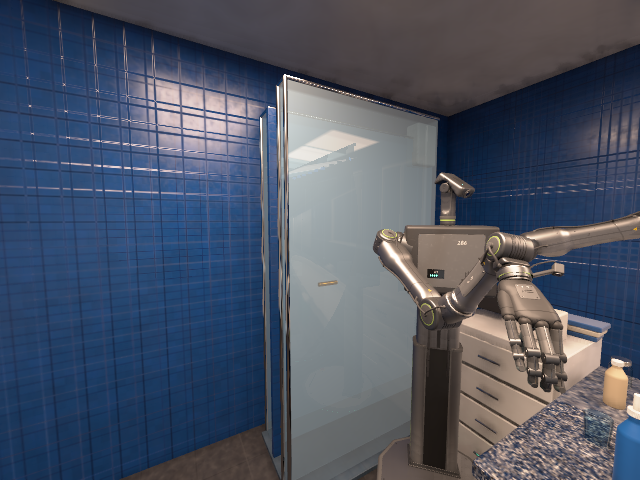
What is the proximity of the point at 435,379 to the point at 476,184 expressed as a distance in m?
2.025

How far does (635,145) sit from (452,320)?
2074 mm

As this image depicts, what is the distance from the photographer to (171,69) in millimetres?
1593

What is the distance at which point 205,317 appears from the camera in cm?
178.0

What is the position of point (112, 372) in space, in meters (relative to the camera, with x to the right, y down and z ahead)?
(-1.231, 0.786, 1.551)

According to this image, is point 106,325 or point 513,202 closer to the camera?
point 106,325

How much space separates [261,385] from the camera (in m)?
2.008

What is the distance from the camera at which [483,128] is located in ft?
8.268

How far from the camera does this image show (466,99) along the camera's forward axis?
243.5 cm

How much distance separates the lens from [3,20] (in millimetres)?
1253

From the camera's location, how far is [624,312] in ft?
5.798

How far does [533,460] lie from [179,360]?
1829 millimetres

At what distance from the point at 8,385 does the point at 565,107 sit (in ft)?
12.934

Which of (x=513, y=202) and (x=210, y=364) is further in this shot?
(x=513, y=202)

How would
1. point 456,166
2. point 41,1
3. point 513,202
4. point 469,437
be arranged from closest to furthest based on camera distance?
point 41,1 < point 469,437 < point 513,202 < point 456,166

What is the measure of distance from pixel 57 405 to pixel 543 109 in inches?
151.77

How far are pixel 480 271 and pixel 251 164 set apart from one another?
1.616 m

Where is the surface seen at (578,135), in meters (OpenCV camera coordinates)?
(1.911, -0.773, 1.933)

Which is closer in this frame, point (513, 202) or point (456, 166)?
point (513, 202)

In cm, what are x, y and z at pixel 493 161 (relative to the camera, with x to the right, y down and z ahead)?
(162.7, -73.6, 245.3)

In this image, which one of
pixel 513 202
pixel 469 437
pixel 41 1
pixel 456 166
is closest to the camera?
pixel 41 1

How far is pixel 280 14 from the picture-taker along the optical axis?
4.671 ft

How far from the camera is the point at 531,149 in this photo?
86.21 inches
